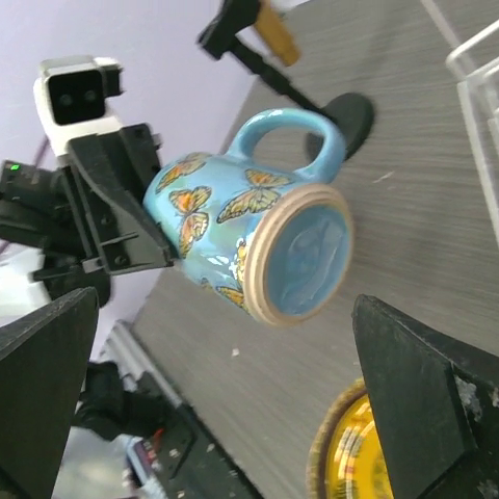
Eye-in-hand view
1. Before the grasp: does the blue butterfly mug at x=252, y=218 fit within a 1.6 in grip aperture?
No.
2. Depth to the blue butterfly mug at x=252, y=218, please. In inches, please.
8.8 in.
